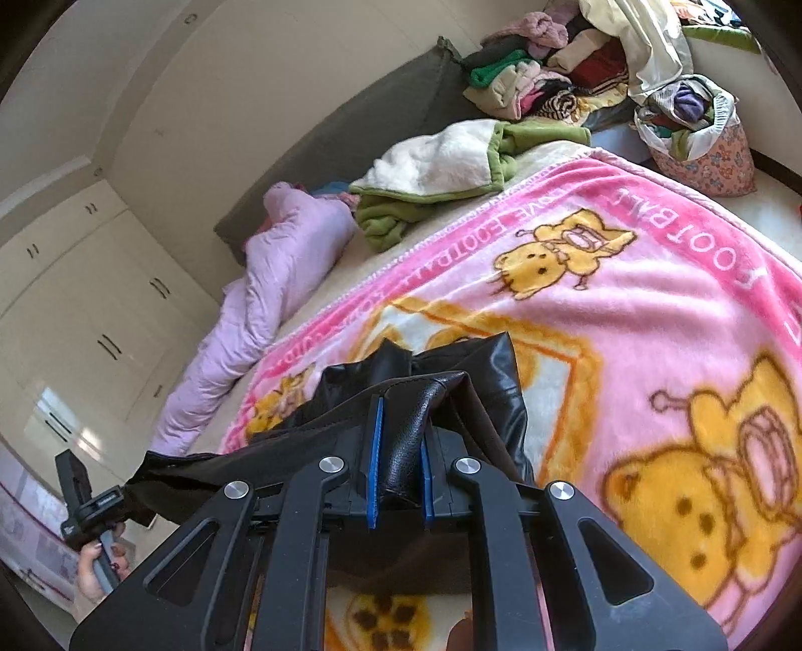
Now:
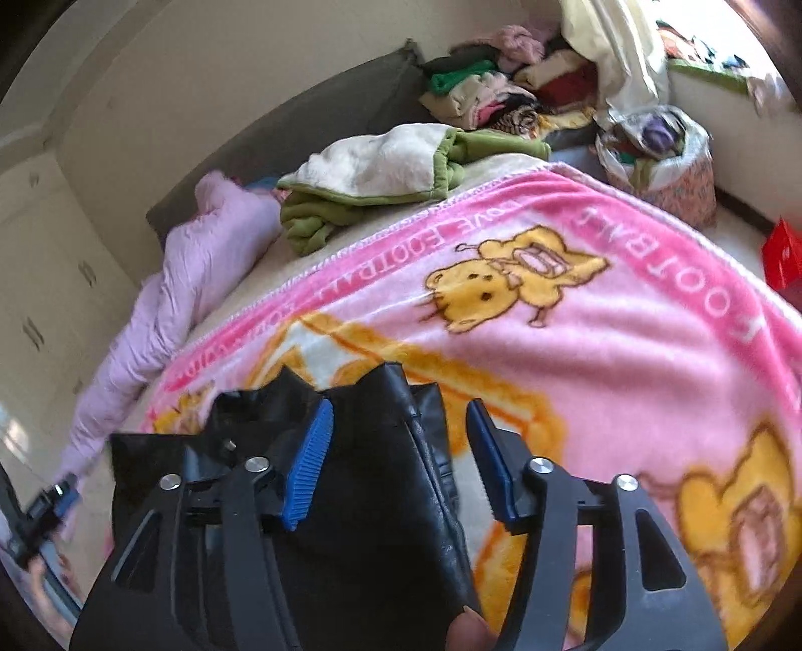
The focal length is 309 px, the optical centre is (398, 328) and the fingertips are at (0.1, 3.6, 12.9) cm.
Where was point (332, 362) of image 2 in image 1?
[424, 333]
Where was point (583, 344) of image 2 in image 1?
[613, 300]
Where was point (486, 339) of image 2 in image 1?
[543, 302]
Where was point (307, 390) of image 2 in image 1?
[408, 354]
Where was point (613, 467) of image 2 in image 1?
[639, 386]
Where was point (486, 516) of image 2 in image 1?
[547, 426]
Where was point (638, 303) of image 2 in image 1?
[657, 265]
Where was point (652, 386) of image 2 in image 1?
[666, 327]
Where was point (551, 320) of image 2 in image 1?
[590, 284]
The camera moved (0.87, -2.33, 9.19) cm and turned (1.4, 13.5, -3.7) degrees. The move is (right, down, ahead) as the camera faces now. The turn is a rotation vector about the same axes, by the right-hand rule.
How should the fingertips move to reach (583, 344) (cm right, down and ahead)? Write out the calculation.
In image 1: (613, 300)
Lens distortion: too large to triangulate
Depth ≈ 21.8 cm
Right of the camera ≈ 15.0 cm
Down from the camera ≈ 1.3 cm
From the fingertips = (right, down, depth) − fingertips = (15.0, 1.3, 21.8) − (0.1, 3.6, 12.9) = (14.9, -2.3, 8.9) cm
Would closing now pinch that exact spot? no
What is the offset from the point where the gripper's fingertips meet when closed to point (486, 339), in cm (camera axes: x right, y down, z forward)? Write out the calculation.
In image 1: (543, 302)
Lens distortion: too large to triangulate
Depth ≈ 26.8 cm
Right of the camera ≈ 7.9 cm
Down from the camera ≈ 1.0 cm
From the fingertips = (right, down, depth) − fingertips = (7.9, 1.0, 26.8) − (0.1, 3.6, 12.9) = (7.8, -2.6, 13.9) cm
Would closing now pinch that exact spot? no
